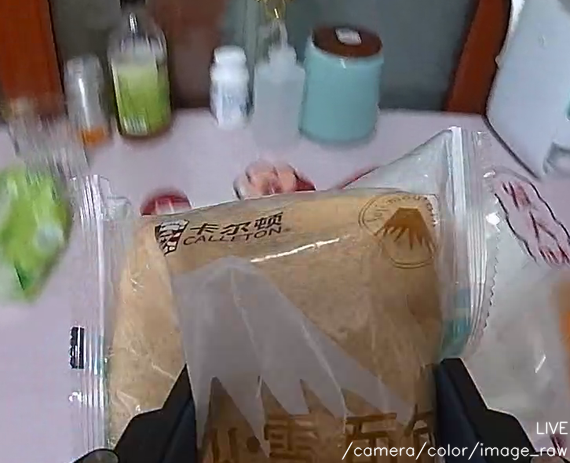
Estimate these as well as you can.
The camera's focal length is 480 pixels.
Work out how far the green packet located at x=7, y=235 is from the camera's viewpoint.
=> Depth: 41.6 centimetres.
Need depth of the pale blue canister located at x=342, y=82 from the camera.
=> That's 55.3 centimetres.
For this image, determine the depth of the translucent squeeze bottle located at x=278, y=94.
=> I'd estimate 55.5 centimetres.
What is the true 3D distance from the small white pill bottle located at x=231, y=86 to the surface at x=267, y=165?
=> I get 11.1 centimetres.
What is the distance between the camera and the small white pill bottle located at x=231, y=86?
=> Around 57.9 centimetres.
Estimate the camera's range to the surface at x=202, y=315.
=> About 11.0 centimetres from the camera.
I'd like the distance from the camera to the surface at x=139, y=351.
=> The surface at x=139, y=351 sits about 13.9 centimetres away.
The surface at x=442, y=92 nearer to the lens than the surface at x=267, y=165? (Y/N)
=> N
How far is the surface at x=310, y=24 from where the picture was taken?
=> That's 62.2 centimetres.
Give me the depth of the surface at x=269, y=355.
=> The camera is 10.7 centimetres from the surface at x=269, y=355.
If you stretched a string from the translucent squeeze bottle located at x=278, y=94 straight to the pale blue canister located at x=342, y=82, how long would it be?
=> ~7.8 centimetres
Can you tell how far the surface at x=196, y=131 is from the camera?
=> It's 62.0 centimetres away.
